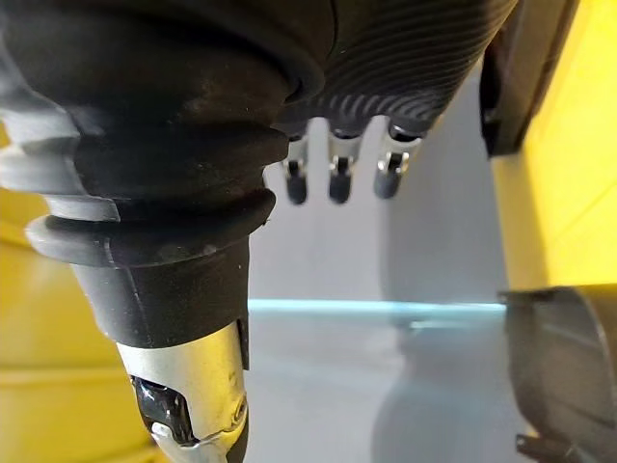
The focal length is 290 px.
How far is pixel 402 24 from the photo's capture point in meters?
0.065

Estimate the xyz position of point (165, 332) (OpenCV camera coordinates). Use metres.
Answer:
(-0.034, 0.022, 0.072)

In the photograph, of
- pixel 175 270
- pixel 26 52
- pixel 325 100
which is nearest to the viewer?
pixel 26 52

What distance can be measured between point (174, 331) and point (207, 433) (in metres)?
0.039

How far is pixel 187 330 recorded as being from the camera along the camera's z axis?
73mm

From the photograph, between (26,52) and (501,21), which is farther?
(501,21)

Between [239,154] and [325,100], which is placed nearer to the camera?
[239,154]

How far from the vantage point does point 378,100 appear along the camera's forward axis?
0.089 meters

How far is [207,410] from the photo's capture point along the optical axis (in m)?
0.084

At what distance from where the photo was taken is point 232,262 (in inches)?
2.81

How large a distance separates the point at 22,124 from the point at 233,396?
0.081 meters

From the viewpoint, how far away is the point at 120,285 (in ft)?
0.210

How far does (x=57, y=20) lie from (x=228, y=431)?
10.3 cm

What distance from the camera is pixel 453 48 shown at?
0.073 metres

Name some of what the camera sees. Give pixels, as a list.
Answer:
- plain grey wall (434, 241)
- black moulded plastic housing (525, 77)
- thin pale blue strip (386, 307)

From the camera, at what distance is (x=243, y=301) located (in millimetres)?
83

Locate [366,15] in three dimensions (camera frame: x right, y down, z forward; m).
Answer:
(0.014, -0.049, 0.063)

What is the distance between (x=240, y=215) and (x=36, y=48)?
0.040 meters
